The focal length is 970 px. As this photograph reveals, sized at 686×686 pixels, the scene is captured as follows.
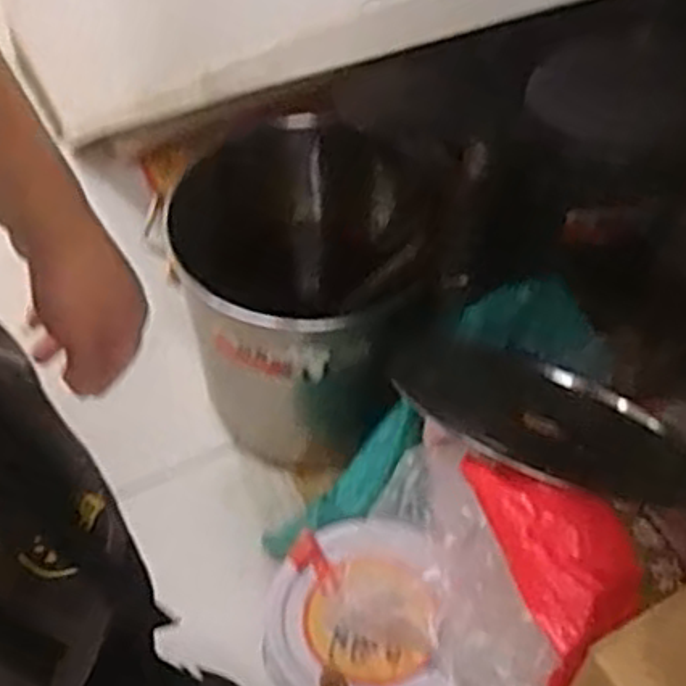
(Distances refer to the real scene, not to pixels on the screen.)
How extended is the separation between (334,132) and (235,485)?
0.50 metres

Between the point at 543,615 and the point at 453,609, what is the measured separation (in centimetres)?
7.9

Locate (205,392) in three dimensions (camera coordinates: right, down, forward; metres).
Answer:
(-0.205, 0.074, 1.445)

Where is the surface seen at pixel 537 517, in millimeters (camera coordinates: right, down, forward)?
(172, 155, 861)

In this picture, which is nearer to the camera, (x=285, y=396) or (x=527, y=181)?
(x=527, y=181)

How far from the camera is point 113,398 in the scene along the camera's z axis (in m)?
1.42

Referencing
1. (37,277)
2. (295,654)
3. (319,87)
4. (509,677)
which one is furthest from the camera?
(319,87)

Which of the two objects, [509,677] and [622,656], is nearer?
[622,656]

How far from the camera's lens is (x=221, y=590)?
125.5 cm

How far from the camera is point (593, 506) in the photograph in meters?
0.87

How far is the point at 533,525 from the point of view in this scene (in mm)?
861

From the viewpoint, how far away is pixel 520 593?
0.85m

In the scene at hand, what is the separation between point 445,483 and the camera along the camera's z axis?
977 mm

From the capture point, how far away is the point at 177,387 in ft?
4.74

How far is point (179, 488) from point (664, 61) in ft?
2.66

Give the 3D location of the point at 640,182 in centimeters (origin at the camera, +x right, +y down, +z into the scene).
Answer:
(35.4, -18.8, 121.1)

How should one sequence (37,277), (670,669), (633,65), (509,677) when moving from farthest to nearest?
(633,65) > (509,677) > (670,669) > (37,277)

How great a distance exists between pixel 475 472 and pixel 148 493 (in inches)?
23.01

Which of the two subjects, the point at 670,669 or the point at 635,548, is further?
the point at 635,548

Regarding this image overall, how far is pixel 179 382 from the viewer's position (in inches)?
57.01

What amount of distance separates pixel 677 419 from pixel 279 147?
0.62 metres

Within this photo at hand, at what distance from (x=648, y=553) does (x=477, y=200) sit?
58.2 cm

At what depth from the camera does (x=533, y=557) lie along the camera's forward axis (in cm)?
85.4
